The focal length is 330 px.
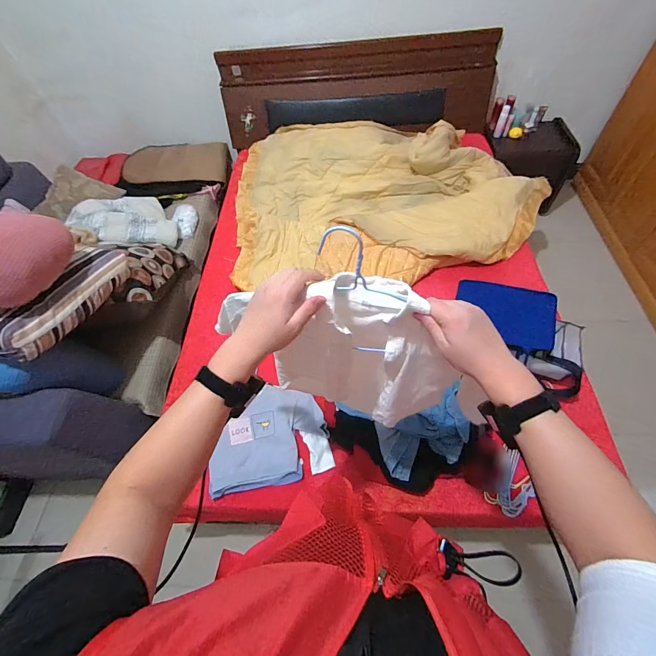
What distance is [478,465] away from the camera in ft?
3.365

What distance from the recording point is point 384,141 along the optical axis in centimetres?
189.6

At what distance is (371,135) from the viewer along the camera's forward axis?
1.885 m

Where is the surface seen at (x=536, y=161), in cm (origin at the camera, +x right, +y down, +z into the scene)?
(128.1, -102.0, 204.9)

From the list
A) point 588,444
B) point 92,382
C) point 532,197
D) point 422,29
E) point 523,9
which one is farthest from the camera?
point 422,29

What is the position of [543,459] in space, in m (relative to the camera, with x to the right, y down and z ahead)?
(0.253, 0.154, 0.391)

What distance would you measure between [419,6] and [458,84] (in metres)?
0.491

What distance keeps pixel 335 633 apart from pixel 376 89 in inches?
98.59

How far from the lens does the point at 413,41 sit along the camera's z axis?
189.8 centimetres

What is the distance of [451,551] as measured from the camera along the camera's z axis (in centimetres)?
51.6

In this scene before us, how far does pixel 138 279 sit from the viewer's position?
125.4 cm

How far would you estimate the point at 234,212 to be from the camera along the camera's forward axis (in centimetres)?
179.2

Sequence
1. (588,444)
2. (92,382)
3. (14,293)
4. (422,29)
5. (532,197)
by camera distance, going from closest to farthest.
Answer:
(588,444) → (14,293) → (92,382) → (532,197) → (422,29)

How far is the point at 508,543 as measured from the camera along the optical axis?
3.931 ft

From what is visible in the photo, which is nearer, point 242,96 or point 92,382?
point 92,382

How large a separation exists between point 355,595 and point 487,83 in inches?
99.75

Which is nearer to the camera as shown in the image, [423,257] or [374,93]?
[423,257]

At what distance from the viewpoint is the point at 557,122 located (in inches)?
81.43

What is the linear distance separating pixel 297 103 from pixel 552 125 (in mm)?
1583

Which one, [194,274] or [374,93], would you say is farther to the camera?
[374,93]

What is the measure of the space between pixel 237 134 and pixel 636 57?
2.327 meters

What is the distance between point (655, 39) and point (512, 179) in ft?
3.964

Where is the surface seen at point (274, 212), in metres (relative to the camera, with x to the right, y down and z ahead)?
(-0.281, -0.610, 1.765)
